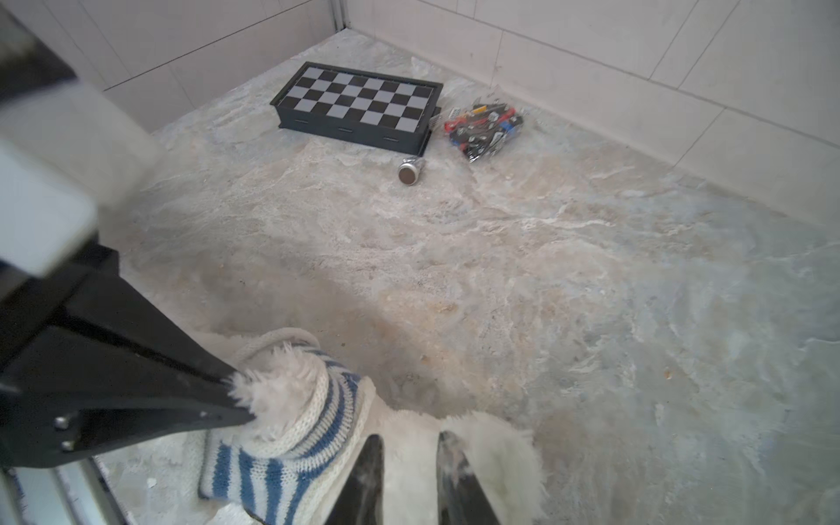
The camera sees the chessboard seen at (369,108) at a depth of 45 cm.
